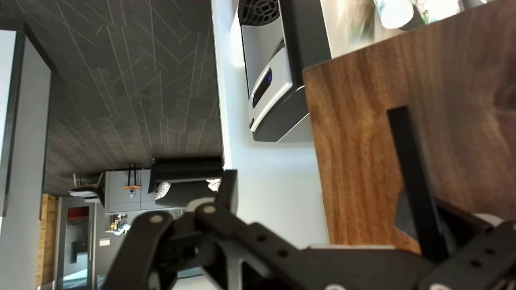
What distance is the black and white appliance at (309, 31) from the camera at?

The depth is 24.0 inches.

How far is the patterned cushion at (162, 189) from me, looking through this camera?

It's about 211.9 inches away.

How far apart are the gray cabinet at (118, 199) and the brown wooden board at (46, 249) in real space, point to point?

They're about 106.9 inches apart.

